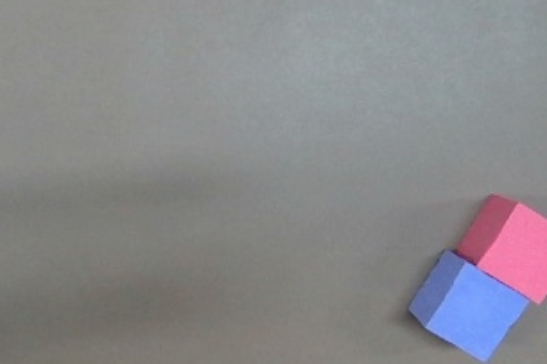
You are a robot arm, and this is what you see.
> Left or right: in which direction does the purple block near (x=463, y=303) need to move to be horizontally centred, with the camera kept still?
Left
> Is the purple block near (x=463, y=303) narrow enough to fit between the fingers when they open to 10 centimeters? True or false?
True
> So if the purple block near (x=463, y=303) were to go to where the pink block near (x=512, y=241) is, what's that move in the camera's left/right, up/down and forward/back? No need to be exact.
Right: 4 centimeters; up: 5 centimeters; back: 0 centimeters
